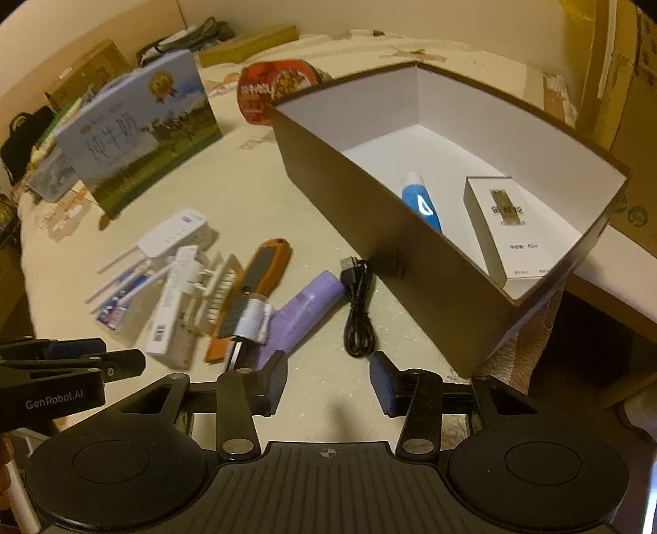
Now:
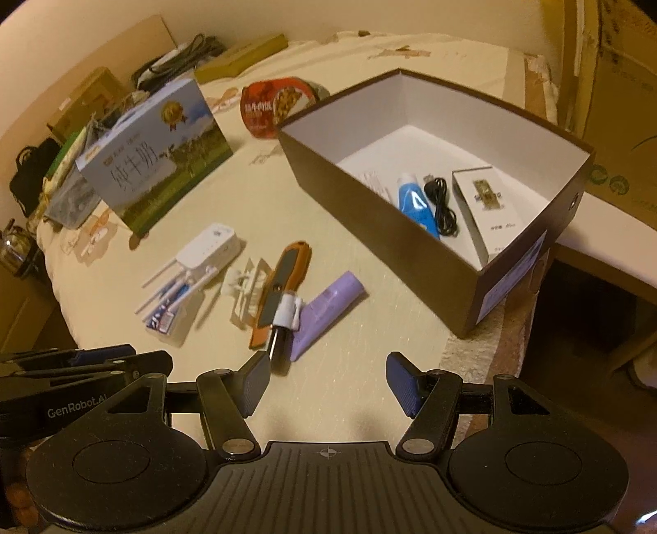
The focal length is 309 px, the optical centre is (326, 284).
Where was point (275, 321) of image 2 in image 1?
[238, 331]
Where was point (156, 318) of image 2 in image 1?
[108, 311]
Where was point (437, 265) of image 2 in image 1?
[453, 286]
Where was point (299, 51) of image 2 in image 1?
[310, 44]
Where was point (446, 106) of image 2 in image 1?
[464, 106]
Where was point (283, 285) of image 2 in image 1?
[254, 288]
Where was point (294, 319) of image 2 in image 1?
[262, 330]
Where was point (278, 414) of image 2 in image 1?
hidden
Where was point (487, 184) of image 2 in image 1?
[506, 195]
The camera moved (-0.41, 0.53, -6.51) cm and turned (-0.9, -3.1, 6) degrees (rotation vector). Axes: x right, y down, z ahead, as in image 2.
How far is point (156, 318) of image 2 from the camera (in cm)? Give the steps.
Match in image 1: (108, 311)
Lens distortion: too large to triangulate
Estimated depth ≈ 37.2 cm
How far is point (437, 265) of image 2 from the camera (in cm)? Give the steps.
Match in image 1: (453, 286)
Lens distortion: too large to triangulate
Estimated depth ≈ 23.5 cm
